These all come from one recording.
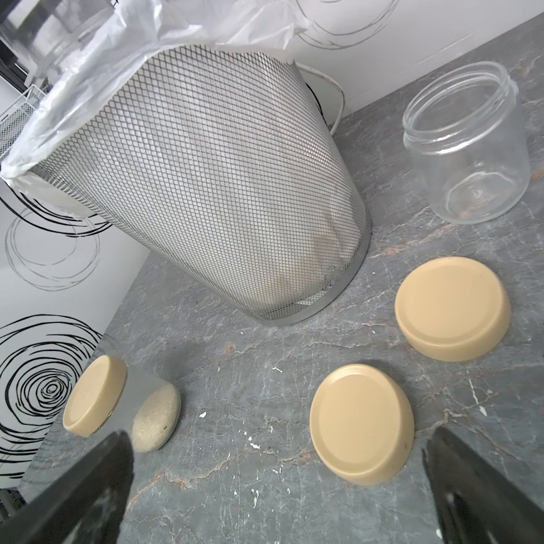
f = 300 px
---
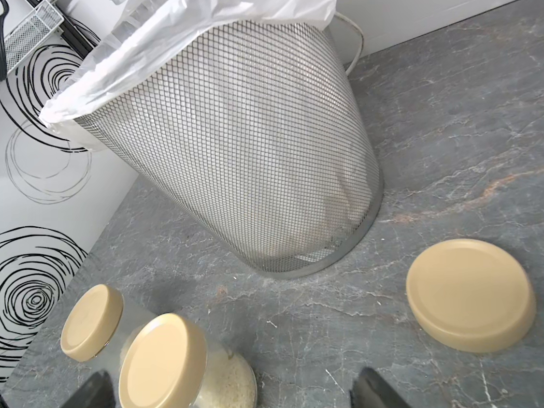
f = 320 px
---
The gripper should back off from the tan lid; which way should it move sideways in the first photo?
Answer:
Left
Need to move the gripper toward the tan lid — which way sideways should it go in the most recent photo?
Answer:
Right
